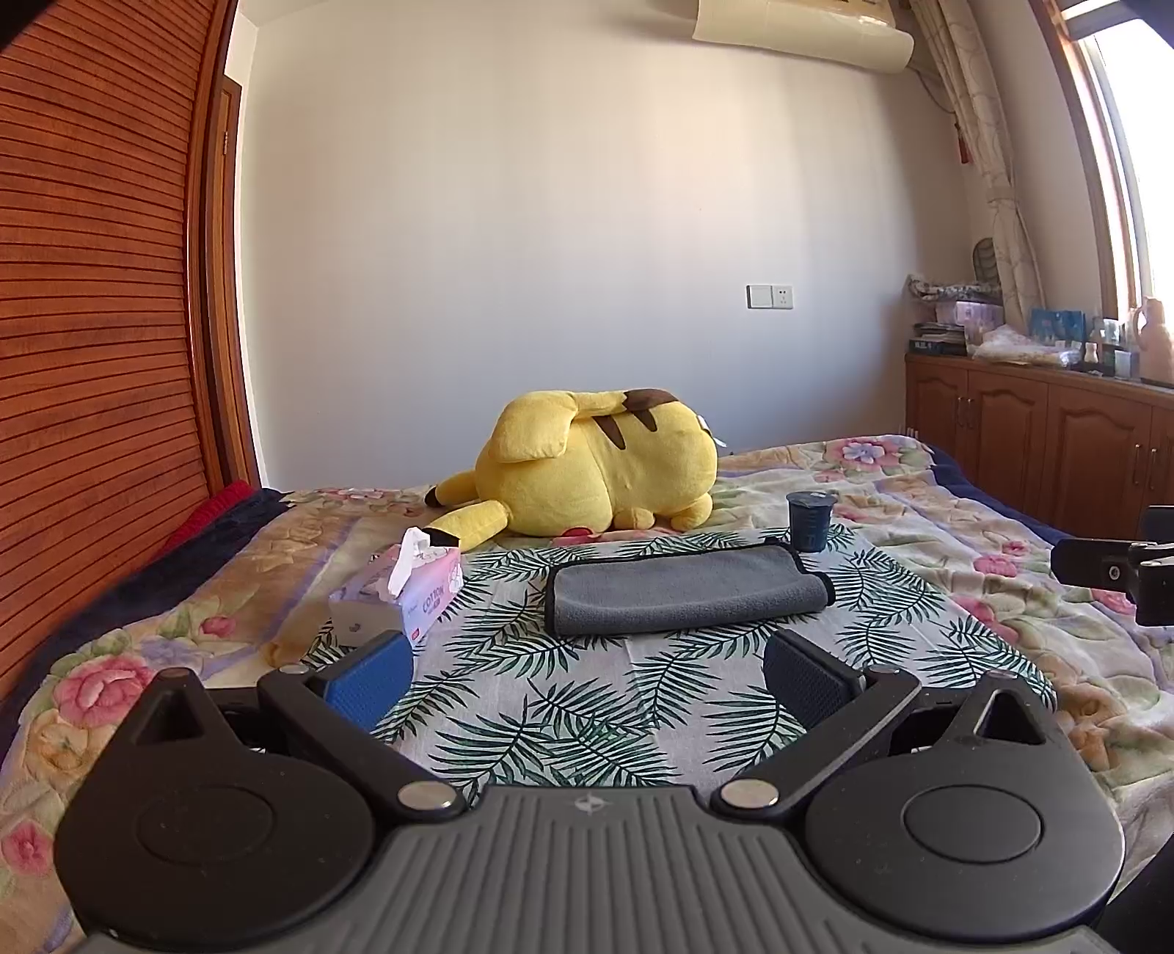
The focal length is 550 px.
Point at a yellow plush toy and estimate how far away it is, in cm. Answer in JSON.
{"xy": [564, 461], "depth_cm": 76.0}
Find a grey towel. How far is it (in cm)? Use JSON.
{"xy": [715, 588], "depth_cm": 53.1}
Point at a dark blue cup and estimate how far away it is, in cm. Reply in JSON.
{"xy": [808, 508], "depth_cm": 61.2}
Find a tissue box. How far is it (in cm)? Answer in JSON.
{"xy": [360, 617], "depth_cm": 45.5}
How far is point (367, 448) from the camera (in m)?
1.713
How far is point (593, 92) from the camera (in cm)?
140.4
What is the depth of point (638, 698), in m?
0.386
